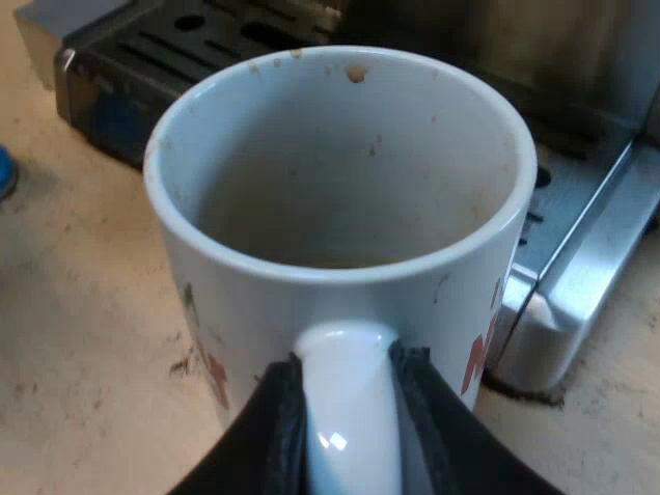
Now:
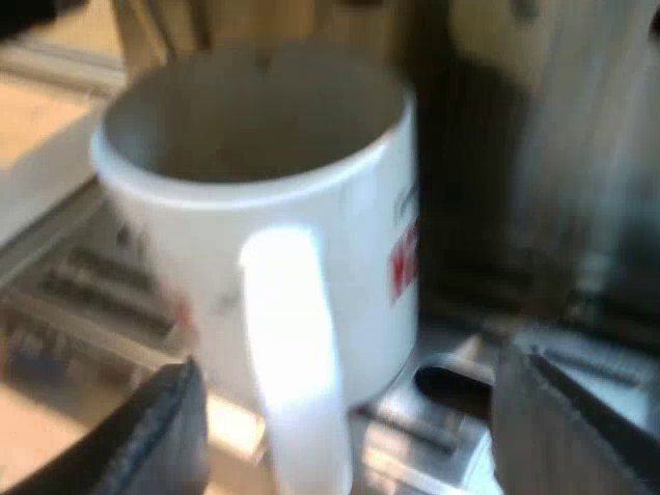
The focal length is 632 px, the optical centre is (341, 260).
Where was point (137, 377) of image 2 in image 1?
hidden
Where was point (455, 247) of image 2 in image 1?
hidden
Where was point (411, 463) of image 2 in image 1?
hidden
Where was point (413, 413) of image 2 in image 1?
hidden
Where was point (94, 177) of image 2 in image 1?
out of view
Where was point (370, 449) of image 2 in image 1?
hidden
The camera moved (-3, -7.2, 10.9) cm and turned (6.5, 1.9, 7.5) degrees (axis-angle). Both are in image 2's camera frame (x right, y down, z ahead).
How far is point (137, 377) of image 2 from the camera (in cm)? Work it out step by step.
In image 1: hidden, so can't triangulate
Estimated depth ≈ 23.0 cm
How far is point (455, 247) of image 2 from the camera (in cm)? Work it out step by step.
In image 1: hidden, so can't triangulate
Estimated depth ≈ 26.2 cm
